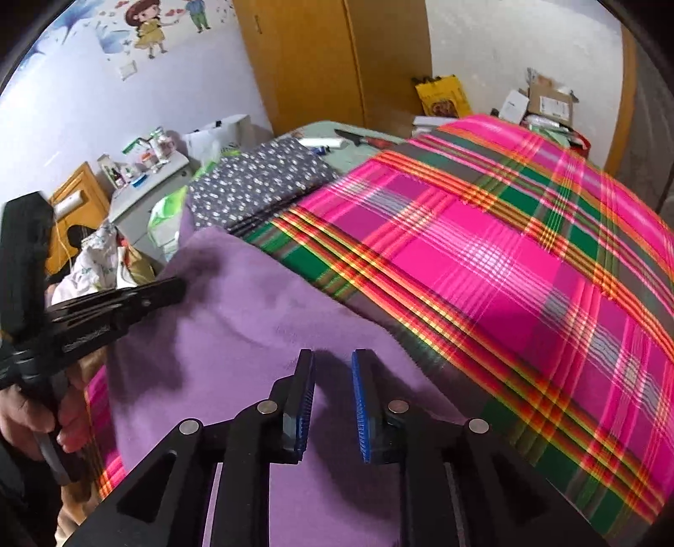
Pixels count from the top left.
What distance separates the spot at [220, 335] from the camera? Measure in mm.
Depth: 158 millimetres.
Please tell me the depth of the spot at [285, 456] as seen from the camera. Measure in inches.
Its depth is about 2.5 inches.
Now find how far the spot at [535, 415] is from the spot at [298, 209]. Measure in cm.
About 24.2 centimetres.
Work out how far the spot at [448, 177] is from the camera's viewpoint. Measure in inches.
It's roughly 8.8 inches from the lens.
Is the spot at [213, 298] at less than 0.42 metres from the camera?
Yep.
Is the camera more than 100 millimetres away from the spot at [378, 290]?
Yep.
